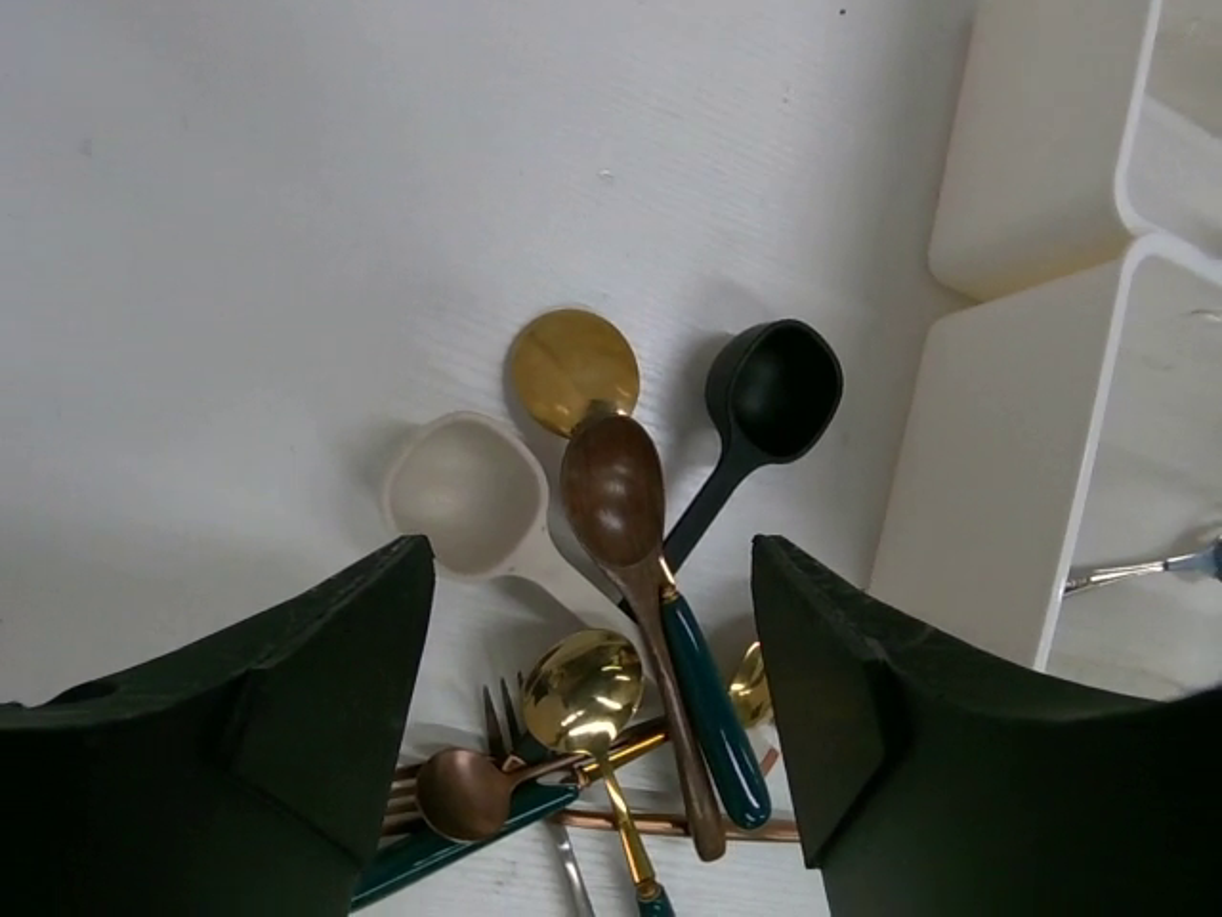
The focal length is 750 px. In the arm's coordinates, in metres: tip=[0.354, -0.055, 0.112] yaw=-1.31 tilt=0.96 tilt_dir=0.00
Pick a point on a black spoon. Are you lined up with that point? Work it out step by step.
Black spoon: pixel (774, 386)
Going straight down, the gripper lands at: (505, 530)
Offset right in the picture: about 0.096 m
Offset up in the picture: about 0.048 m
Picture right, in the arm's axes = (cos(yaw), sin(yaw)) = (cos(-1.31), sin(-1.31)) = (0.258, -0.966)
Picture up, in the arm's axes = (-sin(yaw), cos(yaw)) = (0.966, 0.258)
Move = offset right * picture right + offset up * picture up = 0.096 * (0.258, -0.966) + 0.048 * (0.966, 0.258) = (0.071, -0.080) m
New position = tip + move = (0.354, -0.055) + (0.071, -0.080) = (0.425, -0.135) m
Length of the move = sqrt(0.071^2 + (-0.080)^2) = 0.107 m
Lined up (within 0.02 m)? 0.107 >= 0.02, so no
